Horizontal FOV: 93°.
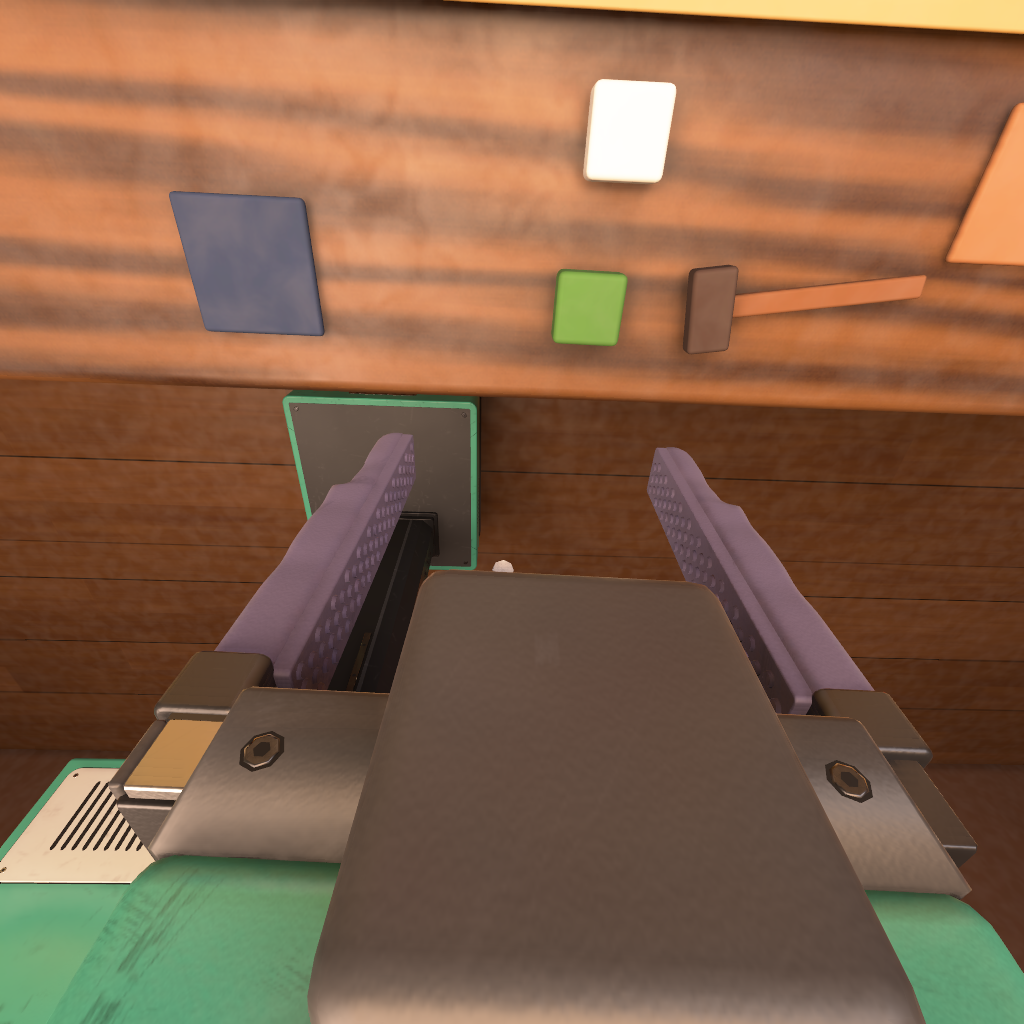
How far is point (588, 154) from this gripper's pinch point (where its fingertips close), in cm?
29.2

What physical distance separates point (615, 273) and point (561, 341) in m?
0.064

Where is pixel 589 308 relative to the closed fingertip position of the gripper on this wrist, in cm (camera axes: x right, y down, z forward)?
(5.5, -14.6, 22.1)

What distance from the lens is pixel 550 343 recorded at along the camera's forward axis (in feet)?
1.397

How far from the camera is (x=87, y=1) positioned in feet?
1.023

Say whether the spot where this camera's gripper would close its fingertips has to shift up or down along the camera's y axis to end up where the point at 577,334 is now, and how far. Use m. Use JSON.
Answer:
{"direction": "up", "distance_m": 0.129}

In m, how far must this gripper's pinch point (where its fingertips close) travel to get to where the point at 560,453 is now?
1.161

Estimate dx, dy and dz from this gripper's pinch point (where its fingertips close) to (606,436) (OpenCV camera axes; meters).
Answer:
(0.243, -0.183, 1.121)

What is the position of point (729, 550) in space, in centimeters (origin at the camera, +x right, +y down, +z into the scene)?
(5.0, 0.9, 11.2)

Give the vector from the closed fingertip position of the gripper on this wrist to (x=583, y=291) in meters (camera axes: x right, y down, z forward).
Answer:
(0.049, -0.156, 0.214)

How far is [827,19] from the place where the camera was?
0.997ft

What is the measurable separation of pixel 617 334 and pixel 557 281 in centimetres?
6.4

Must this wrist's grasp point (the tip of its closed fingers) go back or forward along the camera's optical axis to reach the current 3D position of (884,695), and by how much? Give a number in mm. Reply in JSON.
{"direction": "back", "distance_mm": 91}

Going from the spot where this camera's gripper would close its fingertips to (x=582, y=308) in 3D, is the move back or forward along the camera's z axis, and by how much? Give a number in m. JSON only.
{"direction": "forward", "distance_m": 0.221}

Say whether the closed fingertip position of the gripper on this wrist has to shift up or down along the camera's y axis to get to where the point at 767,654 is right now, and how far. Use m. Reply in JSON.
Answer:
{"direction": "down", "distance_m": 0.043}

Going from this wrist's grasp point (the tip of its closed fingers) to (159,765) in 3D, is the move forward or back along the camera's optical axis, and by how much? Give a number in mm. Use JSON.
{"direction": "back", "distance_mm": 106}

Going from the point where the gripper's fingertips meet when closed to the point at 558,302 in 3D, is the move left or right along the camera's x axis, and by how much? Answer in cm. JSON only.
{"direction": "right", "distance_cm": 3.0}

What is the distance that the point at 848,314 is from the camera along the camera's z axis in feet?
1.362

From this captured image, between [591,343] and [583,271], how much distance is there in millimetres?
55

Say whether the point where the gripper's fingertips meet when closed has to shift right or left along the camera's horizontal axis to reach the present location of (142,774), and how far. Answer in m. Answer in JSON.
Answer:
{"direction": "left", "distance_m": 0.054}
